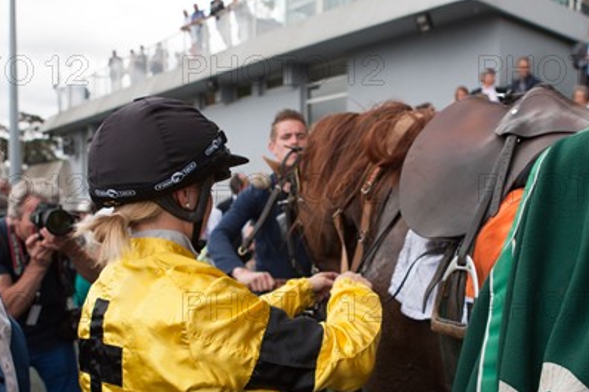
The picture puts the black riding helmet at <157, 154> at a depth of 1.29 metres.
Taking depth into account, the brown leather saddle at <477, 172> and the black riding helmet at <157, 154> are 0.71 metres apart.
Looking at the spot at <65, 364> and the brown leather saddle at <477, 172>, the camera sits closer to the brown leather saddle at <477, 172>.
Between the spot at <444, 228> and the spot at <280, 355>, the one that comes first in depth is the spot at <280, 355>.
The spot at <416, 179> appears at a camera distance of 1.69 metres.
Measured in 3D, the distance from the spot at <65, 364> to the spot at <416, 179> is 1.47 metres.
